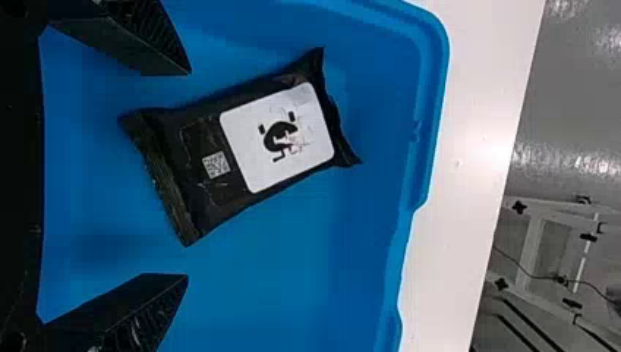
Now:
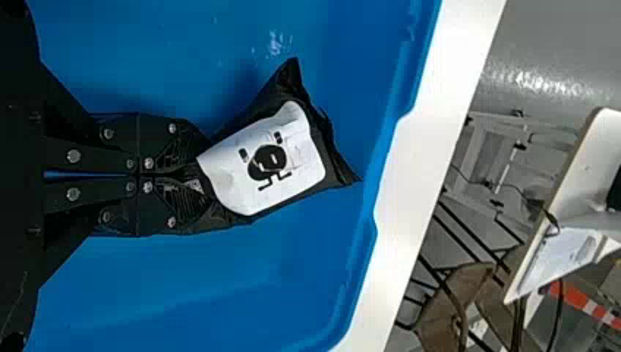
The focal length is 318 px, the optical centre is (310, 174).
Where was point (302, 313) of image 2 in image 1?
out of view
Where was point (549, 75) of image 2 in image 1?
[615, 159]
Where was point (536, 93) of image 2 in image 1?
[602, 177]
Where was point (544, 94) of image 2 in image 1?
[611, 179]
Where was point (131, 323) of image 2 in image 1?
out of view
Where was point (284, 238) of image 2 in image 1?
[311, 329]
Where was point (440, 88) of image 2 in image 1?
[467, 179]
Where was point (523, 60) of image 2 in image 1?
[579, 145]
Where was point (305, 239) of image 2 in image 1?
[331, 332]
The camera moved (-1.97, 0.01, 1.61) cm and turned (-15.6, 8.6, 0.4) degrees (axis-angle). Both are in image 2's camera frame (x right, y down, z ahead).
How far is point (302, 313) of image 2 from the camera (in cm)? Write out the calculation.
Same point in image 1: out of view, so can't triangulate
Depth by eye ≈ 27.5 cm
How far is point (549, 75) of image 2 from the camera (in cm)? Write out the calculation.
Same point in image 1: (615, 159)
Lens distortion: small
With the camera's turn undone = (615, 159) rotated by (15.6, -8.6, -0.4) degrees = (546, 74)
Parallax in x = 546 − 549 = -3 px, too small to triangulate
Depth by eye ≈ 197.5 cm
